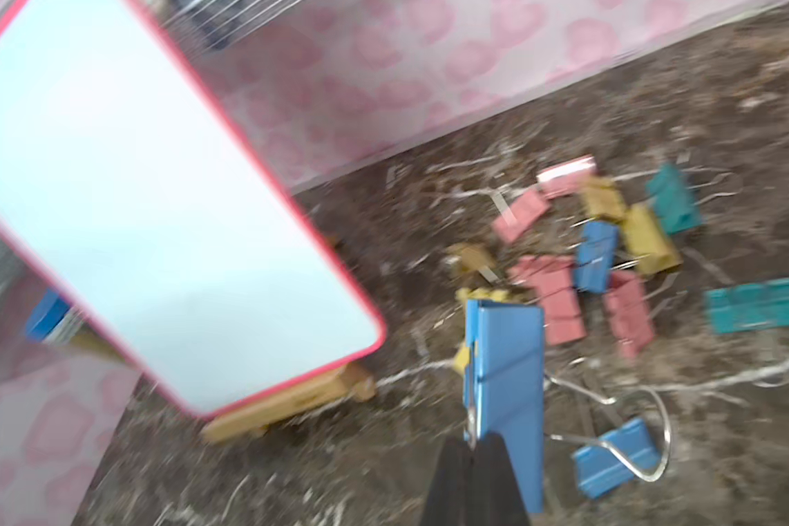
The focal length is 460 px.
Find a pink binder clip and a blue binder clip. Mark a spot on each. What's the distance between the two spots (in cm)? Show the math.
Pink binder clip: at (626, 305), depth ≈ 31.3 cm
Blue binder clip: at (599, 233), depth ≈ 36.8 cm
Gap across the image ≈ 4.1 cm
Depth gap = 36.8 − 31.3 = 5.5 cm
Distance = √(gap across the image² + depth gap²) = √(4.1² + 5.5²) = 6.9 cm
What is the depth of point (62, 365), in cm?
71.4
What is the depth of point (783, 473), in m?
0.256
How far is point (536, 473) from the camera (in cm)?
9.4
